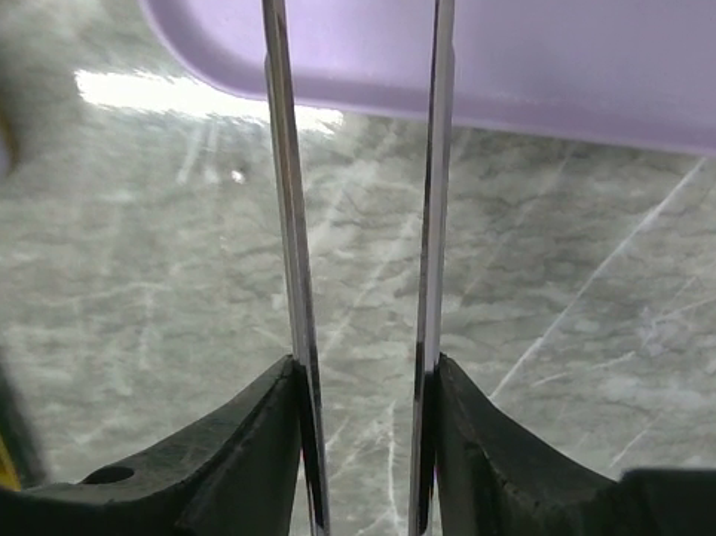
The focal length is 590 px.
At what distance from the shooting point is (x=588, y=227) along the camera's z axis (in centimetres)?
21.4

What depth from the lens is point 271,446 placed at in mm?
106

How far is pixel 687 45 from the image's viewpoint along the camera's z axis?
6.91 inches

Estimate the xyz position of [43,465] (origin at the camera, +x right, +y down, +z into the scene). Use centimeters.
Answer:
(-17.6, 11.1, 32.8)

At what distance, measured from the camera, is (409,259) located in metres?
0.230

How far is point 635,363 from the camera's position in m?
0.245

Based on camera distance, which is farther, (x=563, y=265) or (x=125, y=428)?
(x=125, y=428)

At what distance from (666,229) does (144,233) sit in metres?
0.201

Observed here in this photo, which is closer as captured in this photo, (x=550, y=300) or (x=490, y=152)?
(x=490, y=152)

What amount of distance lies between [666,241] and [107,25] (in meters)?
0.209

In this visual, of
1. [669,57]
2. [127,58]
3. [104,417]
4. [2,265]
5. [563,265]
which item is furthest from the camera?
[104,417]

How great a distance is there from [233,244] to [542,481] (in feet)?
0.601

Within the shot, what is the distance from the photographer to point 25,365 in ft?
0.935

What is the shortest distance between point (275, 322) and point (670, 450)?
0.657 ft

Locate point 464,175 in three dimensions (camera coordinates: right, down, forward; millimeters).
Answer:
(38, -33, 209)

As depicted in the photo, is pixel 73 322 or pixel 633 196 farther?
pixel 73 322

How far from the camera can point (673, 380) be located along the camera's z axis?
24.9 cm

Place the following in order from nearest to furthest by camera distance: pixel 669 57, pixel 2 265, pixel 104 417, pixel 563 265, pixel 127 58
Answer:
pixel 669 57 < pixel 127 58 < pixel 563 265 < pixel 2 265 < pixel 104 417

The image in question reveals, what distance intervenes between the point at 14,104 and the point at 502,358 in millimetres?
212

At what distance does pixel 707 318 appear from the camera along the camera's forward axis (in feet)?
0.753

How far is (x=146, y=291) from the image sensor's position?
25.3cm

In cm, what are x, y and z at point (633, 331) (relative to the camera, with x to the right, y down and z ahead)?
(11.5, 2.7, 23.7)

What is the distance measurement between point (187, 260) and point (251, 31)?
9.6cm
